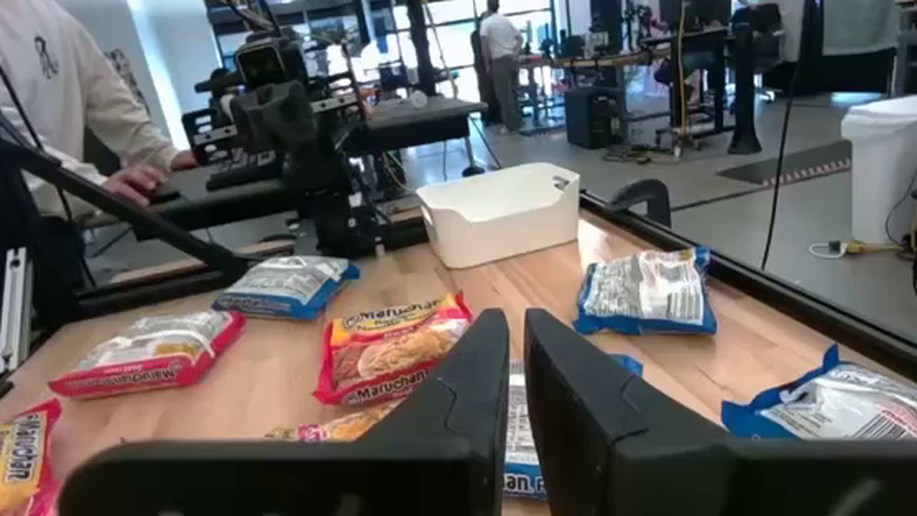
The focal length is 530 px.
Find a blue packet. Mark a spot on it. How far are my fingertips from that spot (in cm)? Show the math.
Where the fingertips would meet: at (520, 327), depth ≈ 10.9 cm
Blue packet: at (643, 291), depth ≈ 46.0 cm
Ahead = object depth - fingertip depth = 46.0 - 10.9 = 35.1 cm
Right of the fingertips ≈ 14.1 cm
Down from the fingertips ≈ 2.9 cm
Straight-line distance = √(ahead² + right² + down²) = √(35.1² + 14.1² + 2.9²) = 37.9 cm
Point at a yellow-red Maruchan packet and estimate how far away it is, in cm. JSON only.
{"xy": [0, 477], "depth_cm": 34.8}
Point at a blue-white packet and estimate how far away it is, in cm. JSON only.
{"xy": [843, 403], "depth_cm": 26.9}
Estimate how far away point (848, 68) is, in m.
4.986
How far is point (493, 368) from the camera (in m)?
0.077
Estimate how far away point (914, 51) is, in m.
4.516
